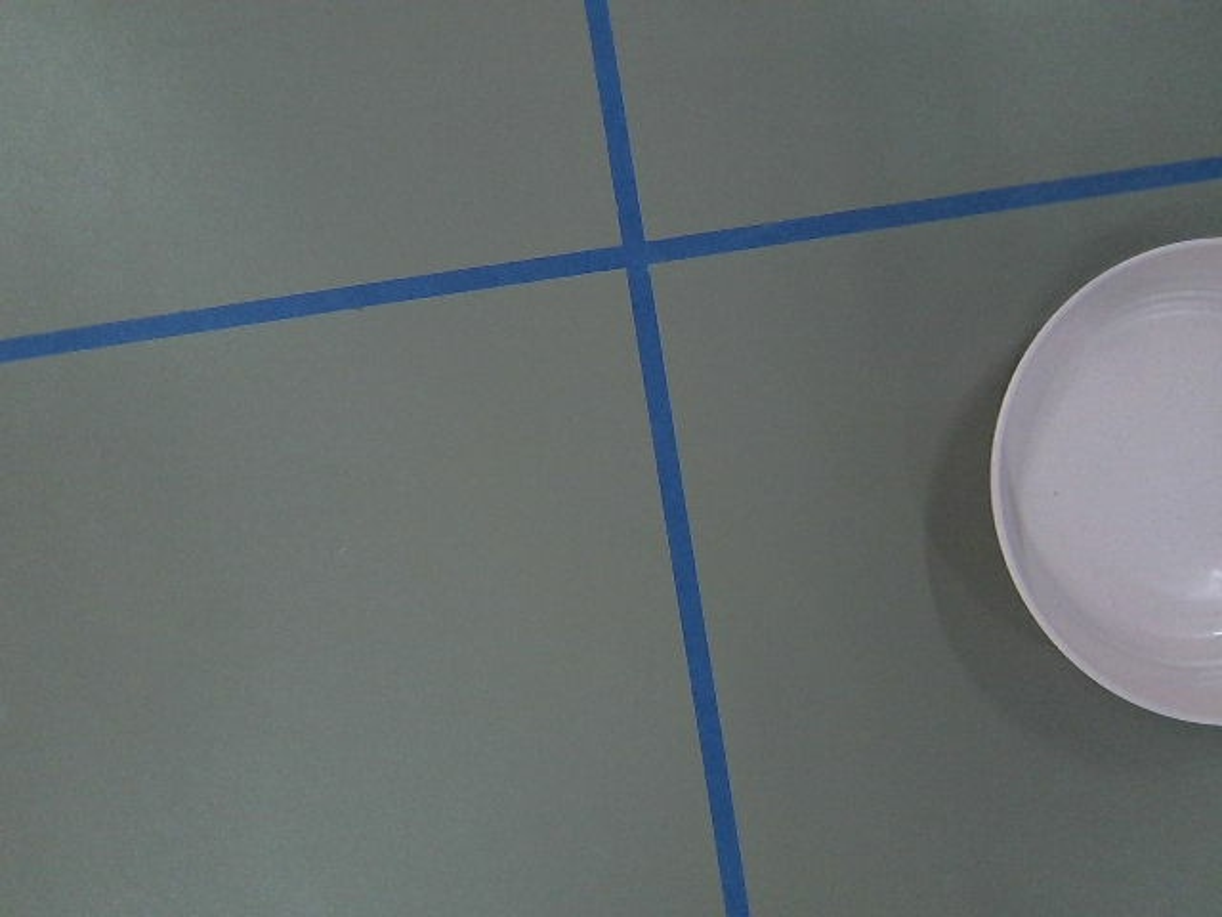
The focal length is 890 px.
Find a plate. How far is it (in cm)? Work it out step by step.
Position in the image: (1110, 421)
Opposite edges: (1106, 272), (1106, 686)
Size in pixels = 686 - 272 = 414 px
Physical size ~ 16.8 cm
Distance from the camera = focal length * physical size / size in pixels = 890 * 16.8 / 414 = 36.1 cm
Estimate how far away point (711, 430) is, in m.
0.388
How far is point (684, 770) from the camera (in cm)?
38.5
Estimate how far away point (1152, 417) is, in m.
0.382
